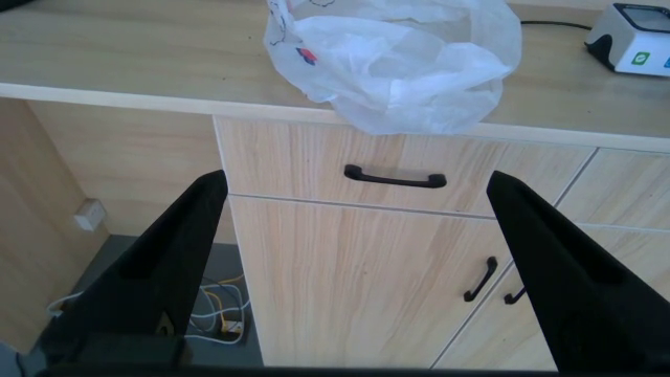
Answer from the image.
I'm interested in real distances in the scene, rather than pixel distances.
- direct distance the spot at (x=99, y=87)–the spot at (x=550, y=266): 18.4 in
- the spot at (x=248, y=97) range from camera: 15.2 in
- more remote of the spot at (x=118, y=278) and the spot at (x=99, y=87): The spot at (x=99, y=87)
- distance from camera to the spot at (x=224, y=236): 49.7 in
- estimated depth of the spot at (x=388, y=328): 28.7 in
